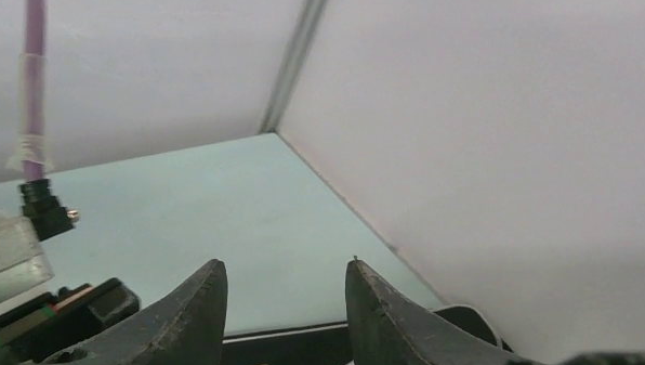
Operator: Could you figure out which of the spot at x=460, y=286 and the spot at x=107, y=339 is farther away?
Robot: The spot at x=460, y=286 is the more distant one.
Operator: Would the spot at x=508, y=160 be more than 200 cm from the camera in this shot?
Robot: No
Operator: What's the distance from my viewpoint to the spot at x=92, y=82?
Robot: The camera is 68.6 cm from the spot at x=92, y=82.
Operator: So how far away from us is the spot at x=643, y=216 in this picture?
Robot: 60.4 cm.
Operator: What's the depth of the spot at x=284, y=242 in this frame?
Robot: Roughly 71.3 cm from the viewpoint.
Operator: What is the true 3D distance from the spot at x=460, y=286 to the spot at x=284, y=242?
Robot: Roughly 31.5 cm.
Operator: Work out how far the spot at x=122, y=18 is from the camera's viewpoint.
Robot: Close to 65.2 cm.
